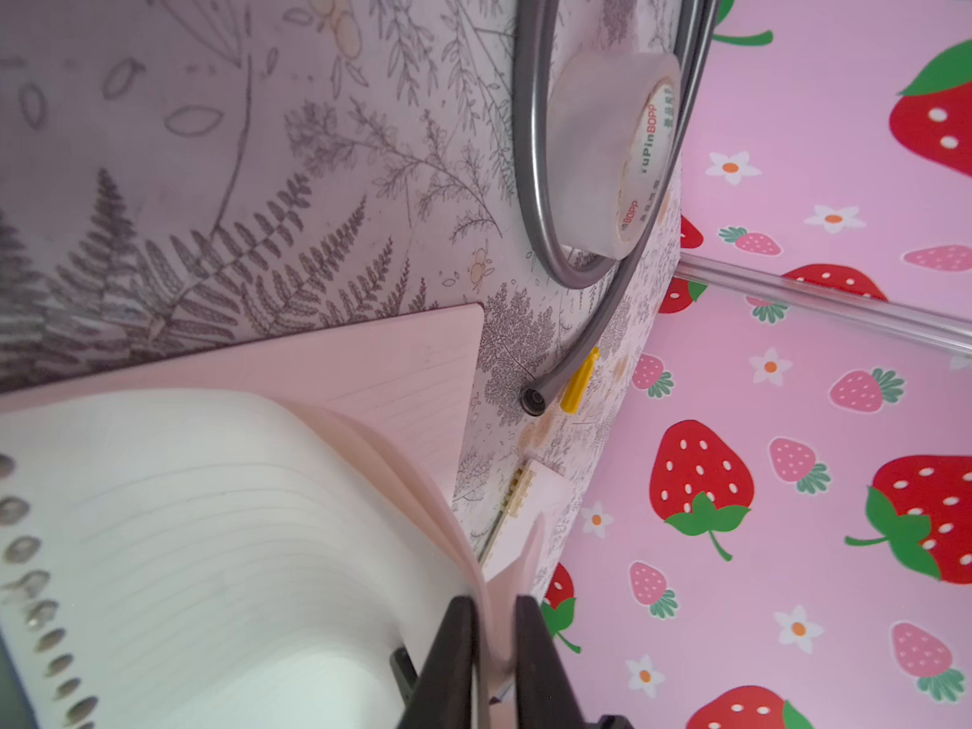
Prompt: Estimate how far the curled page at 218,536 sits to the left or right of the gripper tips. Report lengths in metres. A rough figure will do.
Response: 0.09 metres left

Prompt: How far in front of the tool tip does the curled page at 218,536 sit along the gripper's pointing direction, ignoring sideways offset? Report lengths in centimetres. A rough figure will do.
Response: 3 centimetres

